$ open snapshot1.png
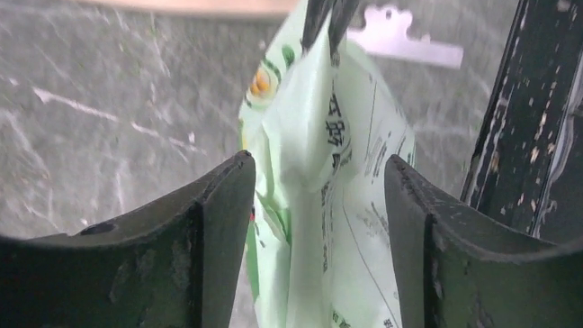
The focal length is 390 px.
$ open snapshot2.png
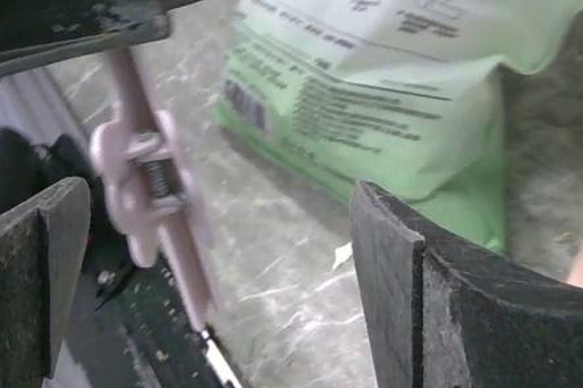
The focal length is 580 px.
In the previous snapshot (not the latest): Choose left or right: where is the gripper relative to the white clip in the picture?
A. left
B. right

A

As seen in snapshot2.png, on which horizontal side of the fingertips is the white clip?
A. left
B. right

A

